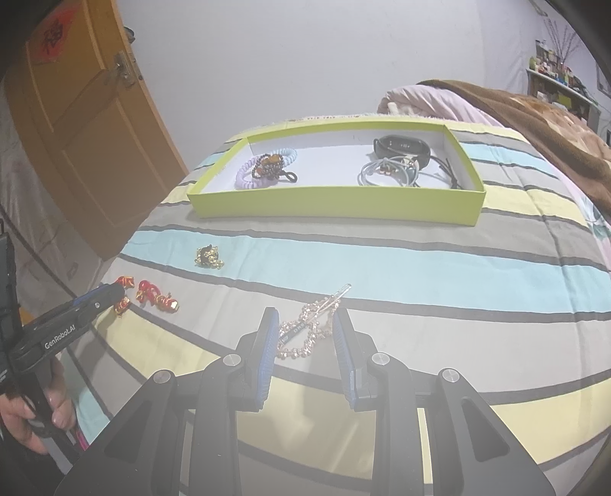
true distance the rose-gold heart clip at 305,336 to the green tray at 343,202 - 10.3 centimeters
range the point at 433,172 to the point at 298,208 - 14.6 centimeters
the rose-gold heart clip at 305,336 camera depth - 13.4 centimeters
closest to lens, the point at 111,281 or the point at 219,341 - the point at 219,341
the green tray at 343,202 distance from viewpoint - 17.5 centimeters
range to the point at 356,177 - 22.2 centimeters
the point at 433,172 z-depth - 20.4 centimeters
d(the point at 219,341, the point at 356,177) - 19.2 centimeters
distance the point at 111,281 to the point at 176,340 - 16.5 centimeters
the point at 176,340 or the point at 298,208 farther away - the point at 298,208
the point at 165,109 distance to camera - 94.6 centimeters
